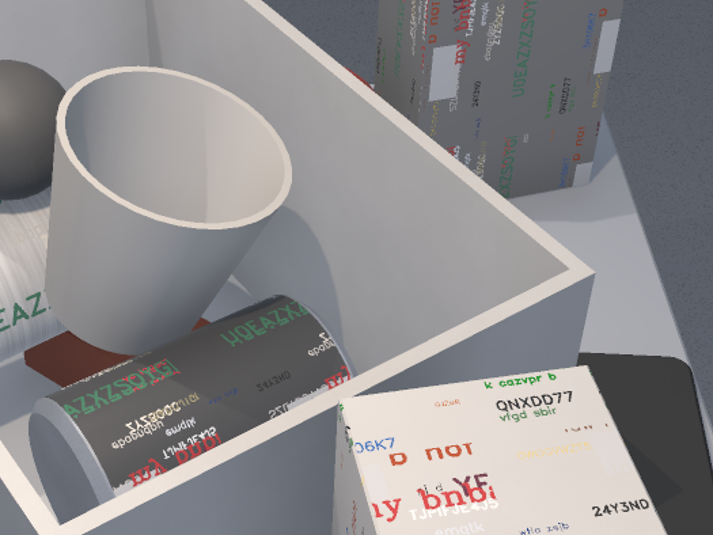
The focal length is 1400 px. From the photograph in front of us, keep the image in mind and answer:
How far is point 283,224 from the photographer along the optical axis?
0.635 meters

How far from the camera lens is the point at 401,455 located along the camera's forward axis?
1.236 ft

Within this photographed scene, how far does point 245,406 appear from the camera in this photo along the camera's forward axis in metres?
0.503

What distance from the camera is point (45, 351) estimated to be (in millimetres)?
634

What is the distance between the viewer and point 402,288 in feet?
1.857

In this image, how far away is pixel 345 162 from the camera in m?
0.565

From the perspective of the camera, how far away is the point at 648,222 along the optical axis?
1946mm

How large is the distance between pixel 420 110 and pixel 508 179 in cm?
7.8

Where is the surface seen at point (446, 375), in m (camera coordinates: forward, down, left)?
(0.447, 0.034, -0.028)

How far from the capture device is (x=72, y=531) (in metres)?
0.380

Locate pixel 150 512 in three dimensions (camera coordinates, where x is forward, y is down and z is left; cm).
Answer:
(39.3, 6.9, 5.8)

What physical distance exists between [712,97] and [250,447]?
6.200ft

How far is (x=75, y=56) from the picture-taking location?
66.0cm

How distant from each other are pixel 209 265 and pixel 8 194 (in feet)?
0.344

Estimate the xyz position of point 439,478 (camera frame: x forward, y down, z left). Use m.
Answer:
(0.371, 0.056, -0.022)

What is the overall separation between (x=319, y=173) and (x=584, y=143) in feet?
0.713
